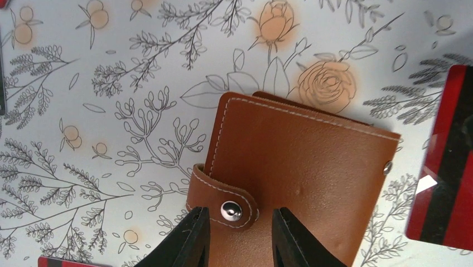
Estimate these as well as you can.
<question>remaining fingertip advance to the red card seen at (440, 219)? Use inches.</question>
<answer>Around 0.7 in</answer>
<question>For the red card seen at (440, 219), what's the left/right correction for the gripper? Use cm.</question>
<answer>Right: 9.7 cm</answer>
